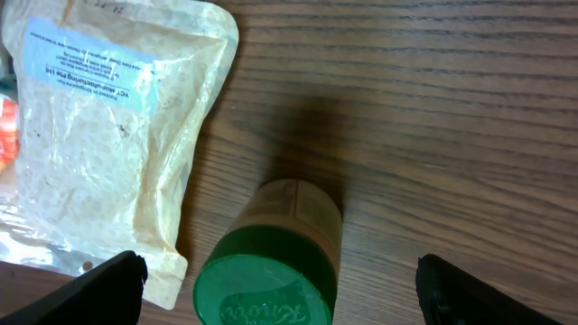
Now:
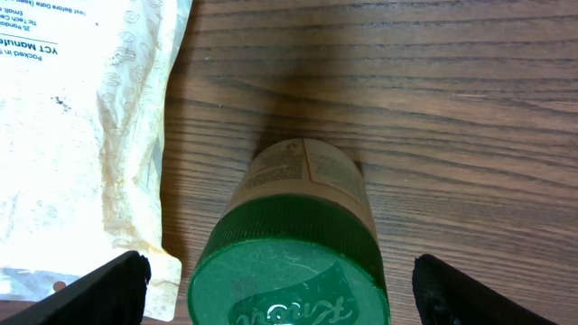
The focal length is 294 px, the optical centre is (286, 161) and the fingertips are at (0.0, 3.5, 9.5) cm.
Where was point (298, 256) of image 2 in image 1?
[273, 271]
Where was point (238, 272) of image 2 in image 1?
[231, 276]
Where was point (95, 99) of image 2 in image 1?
[147, 130]
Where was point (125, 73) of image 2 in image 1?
[171, 114]
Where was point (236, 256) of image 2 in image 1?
[231, 264]
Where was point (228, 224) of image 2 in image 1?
[229, 240]
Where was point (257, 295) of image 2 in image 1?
[241, 294]
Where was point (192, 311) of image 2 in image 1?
[195, 299]
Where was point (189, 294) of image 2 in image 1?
[194, 287]
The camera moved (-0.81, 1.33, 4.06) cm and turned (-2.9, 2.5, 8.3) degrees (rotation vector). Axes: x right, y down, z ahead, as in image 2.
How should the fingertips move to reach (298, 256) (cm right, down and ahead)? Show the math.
Match in image 1: (273, 271)
Lens distortion: small
Without the rotation = (273, 271) rotated by (2.9, -2.5, -8.3) degrees = (275, 256)
Shift in x = 275 - 298 = -23 px
Pixels from centre = 275 - 286 = -11 px
Depth = (focal length · move right - pixels from centre · move ahead) / shift = (294 · (-0.81) - (-11) · 4.06) / (-23) = (-238.14 - (-44.66)) / (-23) = -193.48 / (-23) = 8.4 cm
Right of the camera = (x - centre x) · depth / focal length = (298 - 286) · 8.4 / 294 = 0.3 cm
Down from the camera = (y - centre y) · depth / focal length = (256 - 161) · 8.4 / 294 = 2.7 cm
Offset = (right, down, depth) - fingertips = (0.3, 2.7, 8.4) - (0.0, 3.5, 9.5) = (0.3, -0.8, -1.1) cm
Between the fingers? maybe
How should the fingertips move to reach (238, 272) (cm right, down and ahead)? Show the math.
Match in image 1: (231, 276)
Lens distortion: small
Without the rotation = (231, 276) rotated by (2.9, -2.5, -8.3) degrees = (235, 268)
Shift in y = 268 - 272 = -4 px, too small to triangulate
Depth by eye ≈ 8.6 cm
Right of the camera = (x - centre x) · depth / focal length = (238 - 286) · 8.6 / 294 = -1.4 cm
Down from the camera = (y - centre y) · depth / focal length = (272 - 161) · 8.6 / 294 = 3.2 cm
Offset = (right, down, depth) - fingertips = (-1.4, 3.2, 8.6) - (0.0, 3.5, 9.5) = (-1.4, -0.3, -0.9) cm
Between the fingers? yes
